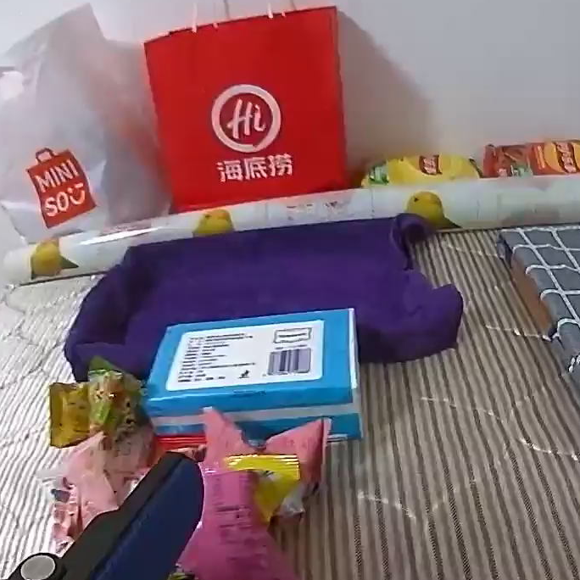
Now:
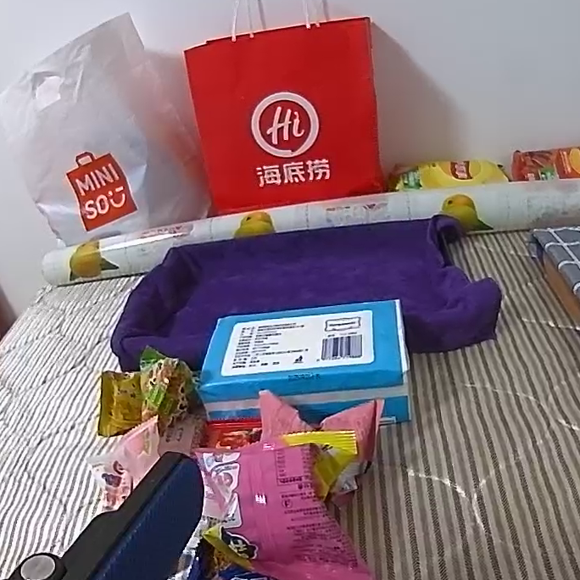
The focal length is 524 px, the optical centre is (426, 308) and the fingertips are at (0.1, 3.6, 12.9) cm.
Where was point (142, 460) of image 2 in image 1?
[89, 477]
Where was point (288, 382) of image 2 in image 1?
[233, 398]
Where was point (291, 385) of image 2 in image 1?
[236, 401]
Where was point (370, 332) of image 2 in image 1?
[320, 345]
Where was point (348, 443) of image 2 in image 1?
[290, 468]
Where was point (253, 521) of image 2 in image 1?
[195, 549]
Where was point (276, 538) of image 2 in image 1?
[216, 567]
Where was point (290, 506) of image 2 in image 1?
[228, 536]
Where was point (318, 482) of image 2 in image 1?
[258, 509]
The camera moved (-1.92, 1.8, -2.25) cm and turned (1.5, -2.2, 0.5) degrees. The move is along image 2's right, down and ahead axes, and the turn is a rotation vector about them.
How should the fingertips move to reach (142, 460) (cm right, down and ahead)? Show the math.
Match in image 1: (89, 477)
Lens distortion: too large to triangulate
Estimated depth ≈ 30.6 cm
Right of the camera ≈ -19.2 cm
Down from the camera ≈ 10.3 cm
From the fingertips = (right, down, depth) − fingertips = (-19.2, 10.3, 30.6) − (0.1, 3.6, 12.9) = (-19.3, 6.7, 17.7) cm
Is that point where the fingertips would close? no
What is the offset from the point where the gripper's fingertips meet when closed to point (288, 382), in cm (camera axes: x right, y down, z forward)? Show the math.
Match in image 1: (233, 398)
Lens distortion: too large to triangulate
Estimated depth ≈ 36.1 cm
Right of the camera ≈ -9.8 cm
Down from the camera ≈ 5.3 cm
From the fingertips = (right, down, depth) − fingertips = (-9.8, 5.3, 36.1) − (0.1, 3.6, 12.9) = (-9.9, 1.7, 23.2) cm
Is that point where the fingertips would close? no
